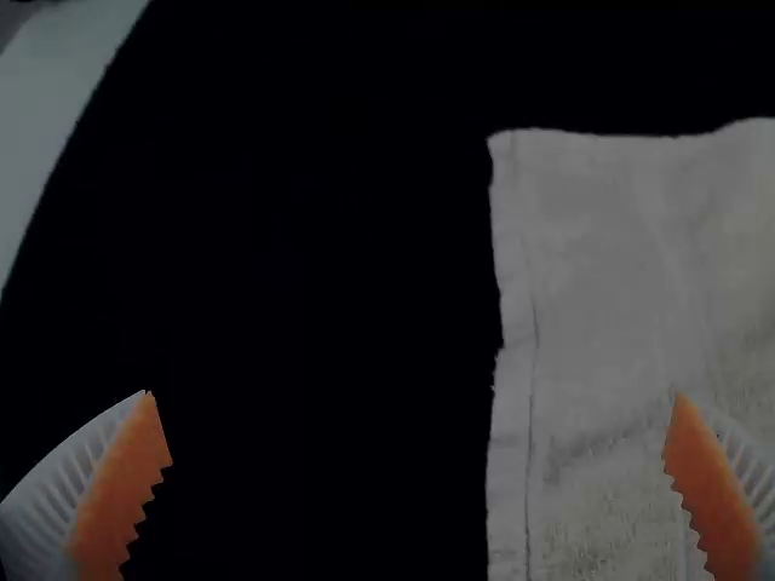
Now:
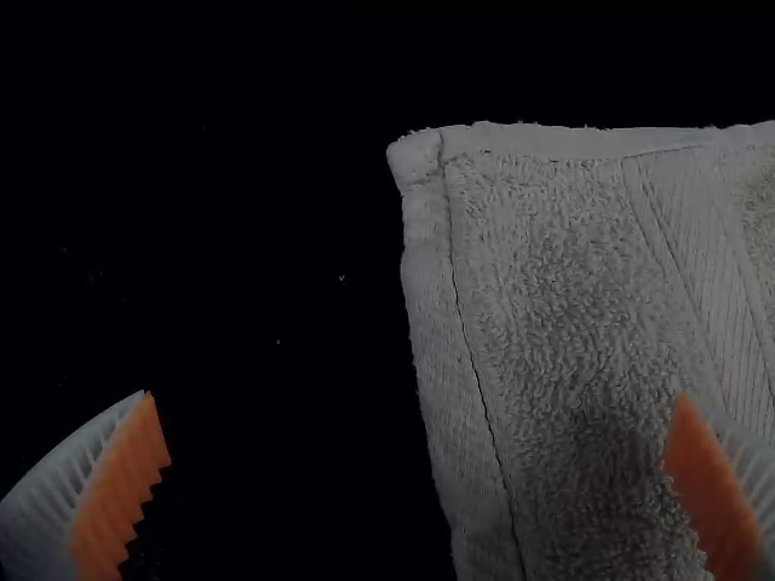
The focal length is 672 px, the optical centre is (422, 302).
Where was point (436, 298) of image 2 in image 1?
[501, 196]
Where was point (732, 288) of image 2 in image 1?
[659, 203]
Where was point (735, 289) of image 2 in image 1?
[661, 204]
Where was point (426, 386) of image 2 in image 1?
[493, 232]
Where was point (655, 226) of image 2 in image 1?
[618, 173]
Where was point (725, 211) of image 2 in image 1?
[662, 168]
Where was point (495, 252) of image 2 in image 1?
[531, 178]
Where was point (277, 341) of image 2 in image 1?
[422, 212]
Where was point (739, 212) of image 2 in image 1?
[670, 169]
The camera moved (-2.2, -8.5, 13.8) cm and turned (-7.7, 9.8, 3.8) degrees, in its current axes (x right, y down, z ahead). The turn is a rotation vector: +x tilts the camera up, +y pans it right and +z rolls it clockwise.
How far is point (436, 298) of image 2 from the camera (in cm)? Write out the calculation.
Match in image 1: (501, 196)
Lens distortion: small
Corrected for the turn = (501, 196) rotated by (7.7, -9.8, -3.8) degrees = (376, 100)
Shift in y = 100 − 298 = -198 px
Pixels from centre = 100 − 302 = -202 px
Depth = (focal length × move down − pixels from centre × move ahead) / shift = (672 × (-8.5) − (-202) × 13.8) / (-198) = (-5712 − (-2787.6)) / (-198) = -2924.4 / (-198) = 14.8 cm
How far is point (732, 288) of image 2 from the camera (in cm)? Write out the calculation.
Match in image 1: (659, 203)
Lens distortion: too large to triangulate
Depth by eye ≈ 14.6 cm
